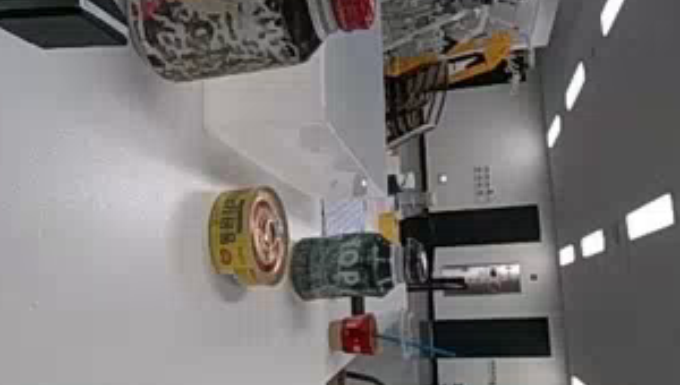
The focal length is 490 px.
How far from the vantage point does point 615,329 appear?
625.1 cm

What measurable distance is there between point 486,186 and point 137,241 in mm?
11401

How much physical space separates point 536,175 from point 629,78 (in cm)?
581.3

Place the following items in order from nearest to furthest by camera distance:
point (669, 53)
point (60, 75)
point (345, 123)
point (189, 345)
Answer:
point (60, 75)
point (189, 345)
point (345, 123)
point (669, 53)

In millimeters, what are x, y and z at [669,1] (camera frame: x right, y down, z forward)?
(2867, -1668, 4200)

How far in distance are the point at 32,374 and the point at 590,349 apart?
8.898m

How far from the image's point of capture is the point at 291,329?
735mm

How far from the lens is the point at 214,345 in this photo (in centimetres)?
49.1

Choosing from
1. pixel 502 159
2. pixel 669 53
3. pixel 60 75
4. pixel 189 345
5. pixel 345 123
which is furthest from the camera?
pixel 502 159

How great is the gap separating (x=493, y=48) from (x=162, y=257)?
6.590m

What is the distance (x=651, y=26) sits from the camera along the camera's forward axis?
4.610m

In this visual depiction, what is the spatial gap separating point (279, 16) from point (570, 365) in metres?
11.074

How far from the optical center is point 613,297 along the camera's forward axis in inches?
247.23

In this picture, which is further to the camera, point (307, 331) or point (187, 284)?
point (307, 331)

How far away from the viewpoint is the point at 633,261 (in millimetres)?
5387

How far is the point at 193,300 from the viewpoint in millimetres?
457

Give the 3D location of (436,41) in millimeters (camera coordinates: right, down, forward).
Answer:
(1192, -1856, 6117)

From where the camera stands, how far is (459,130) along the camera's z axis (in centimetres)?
1164.0

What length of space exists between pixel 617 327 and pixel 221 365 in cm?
689.1

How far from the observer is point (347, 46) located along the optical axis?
0.646 metres

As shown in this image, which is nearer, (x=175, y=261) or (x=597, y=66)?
(x=175, y=261)

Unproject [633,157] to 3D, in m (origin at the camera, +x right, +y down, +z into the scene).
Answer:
(3.238, -0.388, 5.282)

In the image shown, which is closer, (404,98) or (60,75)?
(60,75)
